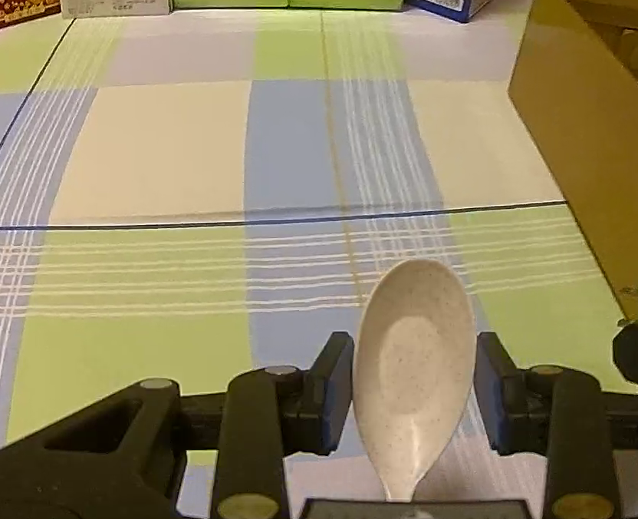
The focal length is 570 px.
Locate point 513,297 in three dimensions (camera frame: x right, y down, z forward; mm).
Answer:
(126, 26, 360)

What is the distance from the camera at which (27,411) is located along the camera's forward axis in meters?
0.289

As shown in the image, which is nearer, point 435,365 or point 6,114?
point 435,365

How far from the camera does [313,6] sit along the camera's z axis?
59.8 cm

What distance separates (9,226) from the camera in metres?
0.376

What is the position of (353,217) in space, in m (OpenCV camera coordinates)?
(0.024, -0.029, 0.401)

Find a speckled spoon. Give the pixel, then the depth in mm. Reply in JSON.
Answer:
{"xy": [413, 362], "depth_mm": 157}

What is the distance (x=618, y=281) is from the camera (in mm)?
352

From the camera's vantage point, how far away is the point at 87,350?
320 mm

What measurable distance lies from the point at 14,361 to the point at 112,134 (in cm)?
21.2

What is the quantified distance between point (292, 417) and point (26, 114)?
0.465 meters

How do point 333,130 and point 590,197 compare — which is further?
point 333,130

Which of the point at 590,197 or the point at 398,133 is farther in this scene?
the point at 398,133

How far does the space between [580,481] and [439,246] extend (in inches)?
12.98

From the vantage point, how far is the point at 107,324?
1.091 ft

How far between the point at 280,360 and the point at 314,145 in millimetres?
193

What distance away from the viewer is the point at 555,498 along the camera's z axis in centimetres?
6.2

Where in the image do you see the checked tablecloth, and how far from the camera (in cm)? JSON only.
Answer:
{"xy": [160, 163], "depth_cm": 42.6}

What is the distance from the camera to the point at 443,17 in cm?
61.2
